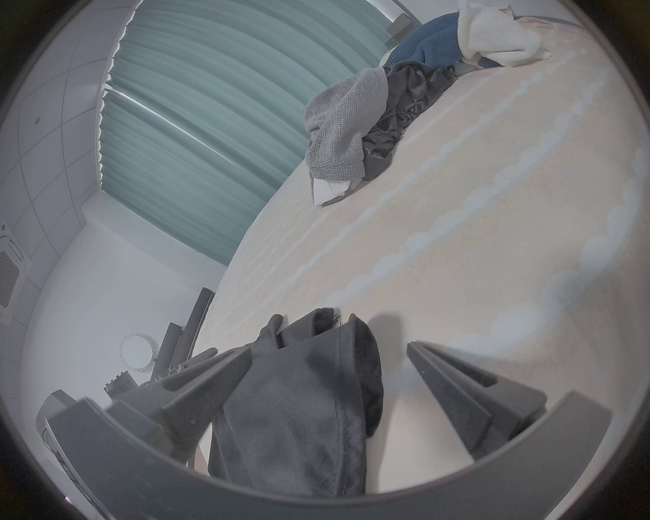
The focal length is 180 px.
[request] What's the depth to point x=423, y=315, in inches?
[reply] That's 3.7 in.
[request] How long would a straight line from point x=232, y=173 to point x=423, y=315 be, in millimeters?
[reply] They're about 1873 mm apart.
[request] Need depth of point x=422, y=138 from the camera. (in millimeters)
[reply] Roughly 174 mm from the viewpoint.
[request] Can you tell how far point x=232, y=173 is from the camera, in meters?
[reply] Roughly 1.461 m.
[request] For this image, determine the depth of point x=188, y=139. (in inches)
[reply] 45.7 in or so.
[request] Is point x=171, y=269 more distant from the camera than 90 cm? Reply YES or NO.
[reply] YES
